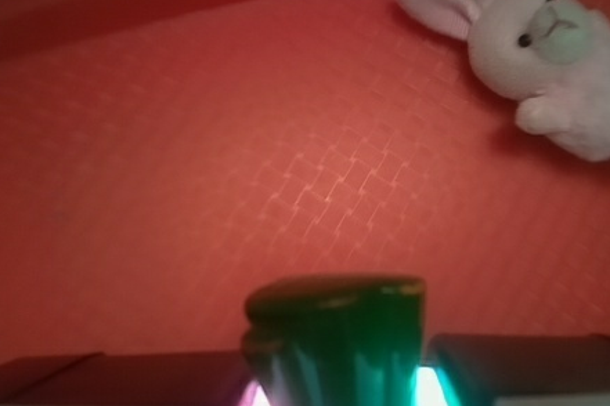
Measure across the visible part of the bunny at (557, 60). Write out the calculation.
Physical size ≈ 4.7 cm
Endpoints: (516, 122), (593, 9)
Size in the image = √((593 − 516)² + (122 − 9)²) = 137 px
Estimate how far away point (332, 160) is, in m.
0.169
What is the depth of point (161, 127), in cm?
16.7
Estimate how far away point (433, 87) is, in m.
0.172
